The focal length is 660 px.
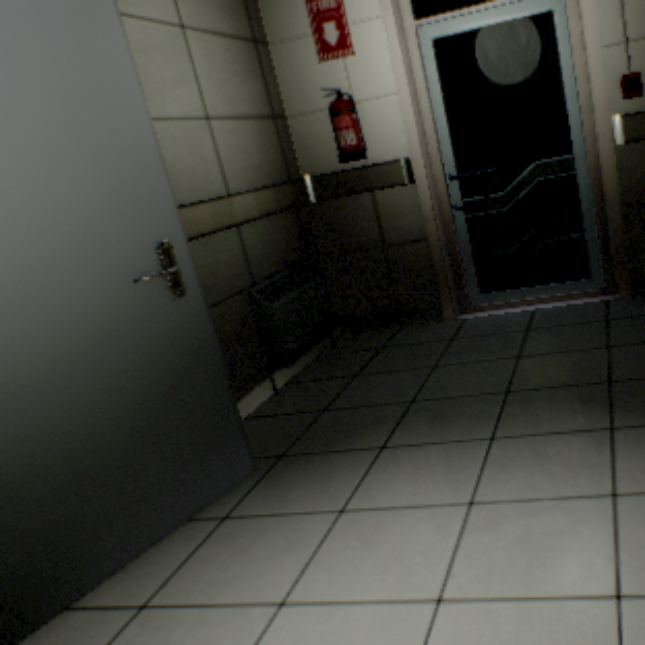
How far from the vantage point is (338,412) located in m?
3.53

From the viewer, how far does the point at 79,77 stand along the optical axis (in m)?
2.49

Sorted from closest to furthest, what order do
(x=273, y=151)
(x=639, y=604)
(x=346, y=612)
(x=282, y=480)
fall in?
(x=639, y=604) → (x=346, y=612) → (x=282, y=480) → (x=273, y=151)

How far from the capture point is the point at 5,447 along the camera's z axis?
226cm

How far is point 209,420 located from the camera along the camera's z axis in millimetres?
2840

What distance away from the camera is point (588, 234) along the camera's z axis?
4321 millimetres

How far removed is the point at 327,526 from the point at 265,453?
0.86 metres

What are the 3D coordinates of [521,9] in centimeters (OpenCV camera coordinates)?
(130, -203, 408)

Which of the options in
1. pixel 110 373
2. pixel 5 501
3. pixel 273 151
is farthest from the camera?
pixel 273 151

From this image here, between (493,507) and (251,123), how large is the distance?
302 cm

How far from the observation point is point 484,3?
4.19 m

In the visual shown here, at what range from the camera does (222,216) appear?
3.82 meters

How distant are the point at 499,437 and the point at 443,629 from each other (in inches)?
44.1

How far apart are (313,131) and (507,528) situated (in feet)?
11.1

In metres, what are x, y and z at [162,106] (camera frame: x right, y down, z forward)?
(-0.77, -1.09, 3.57)

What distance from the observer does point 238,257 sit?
4020 mm

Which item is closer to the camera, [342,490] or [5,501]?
[5,501]

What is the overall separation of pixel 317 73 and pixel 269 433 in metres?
2.53

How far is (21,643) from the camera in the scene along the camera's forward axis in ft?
7.59

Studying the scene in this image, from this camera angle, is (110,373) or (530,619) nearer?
(530,619)

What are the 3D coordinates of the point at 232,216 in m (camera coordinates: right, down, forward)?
(-0.47, -0.60, 3.92)

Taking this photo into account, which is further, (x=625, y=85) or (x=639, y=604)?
(x=625, y=85)

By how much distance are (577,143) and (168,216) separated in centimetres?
281
